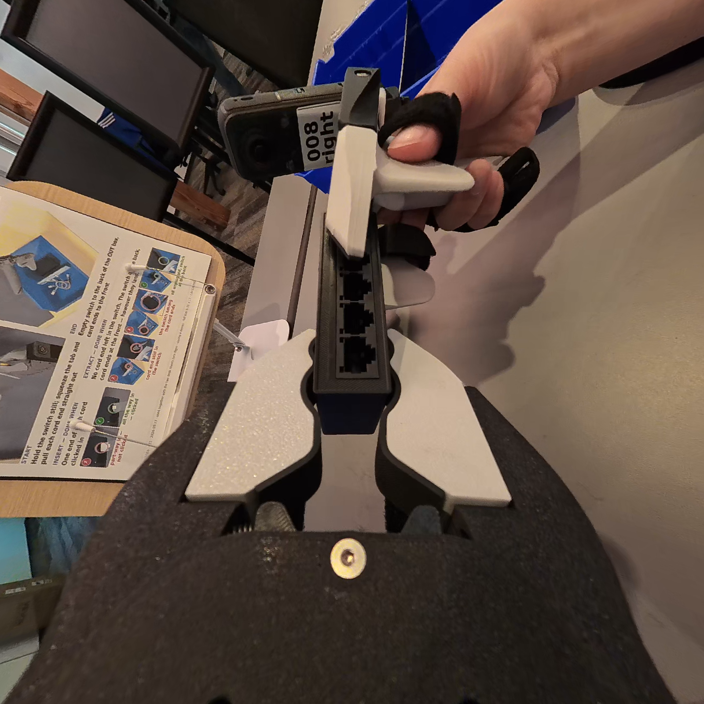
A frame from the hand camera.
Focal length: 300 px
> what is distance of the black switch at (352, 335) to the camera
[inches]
3.8 inches
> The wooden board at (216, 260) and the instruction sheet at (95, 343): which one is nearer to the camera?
the instruction sheet
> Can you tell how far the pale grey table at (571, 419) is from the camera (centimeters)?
21.7 centimeters
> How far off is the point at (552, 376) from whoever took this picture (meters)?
0.231 meters
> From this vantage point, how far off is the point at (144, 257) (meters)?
0.362 meters
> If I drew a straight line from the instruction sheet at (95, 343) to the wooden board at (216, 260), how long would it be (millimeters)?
170 millimeters
